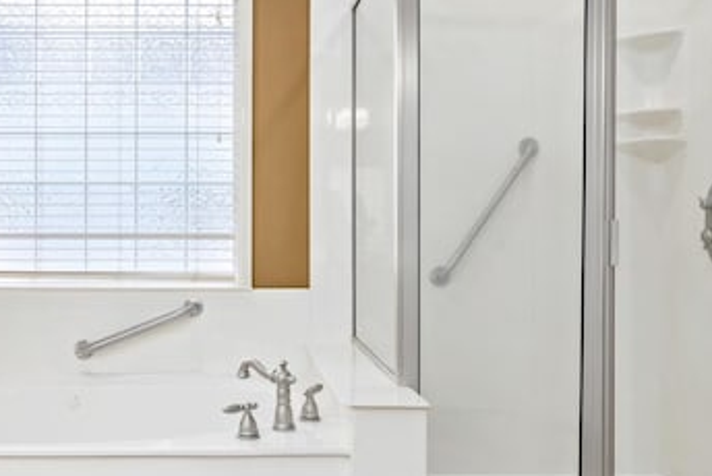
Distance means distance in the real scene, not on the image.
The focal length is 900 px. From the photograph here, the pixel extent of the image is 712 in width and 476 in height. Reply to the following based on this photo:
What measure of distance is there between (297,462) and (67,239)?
1491 millimetres

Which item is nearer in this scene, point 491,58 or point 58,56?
point 491,58

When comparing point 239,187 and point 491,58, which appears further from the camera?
point 239,187

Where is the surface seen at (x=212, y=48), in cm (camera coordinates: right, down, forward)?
(-54, -70, 332)

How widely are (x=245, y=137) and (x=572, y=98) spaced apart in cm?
122

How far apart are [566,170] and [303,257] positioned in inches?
43.6

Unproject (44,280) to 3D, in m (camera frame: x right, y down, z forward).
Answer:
(-1.16, 0.16, 3.25)

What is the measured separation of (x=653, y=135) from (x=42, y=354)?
2164 millimetres

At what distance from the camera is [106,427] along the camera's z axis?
3.02 meters

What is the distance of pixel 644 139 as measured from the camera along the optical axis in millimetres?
2544

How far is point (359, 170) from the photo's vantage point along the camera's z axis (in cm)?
311

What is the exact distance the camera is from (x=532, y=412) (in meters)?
2.65

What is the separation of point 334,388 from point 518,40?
112cm

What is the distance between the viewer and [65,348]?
127 inches

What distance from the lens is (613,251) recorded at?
2510 mm

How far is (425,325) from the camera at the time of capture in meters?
2.49

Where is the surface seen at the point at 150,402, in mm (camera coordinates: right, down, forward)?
(-706, 566, 3042)

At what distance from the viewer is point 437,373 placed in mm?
2555

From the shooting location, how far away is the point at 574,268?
2548 mm

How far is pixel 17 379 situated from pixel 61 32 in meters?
1.28
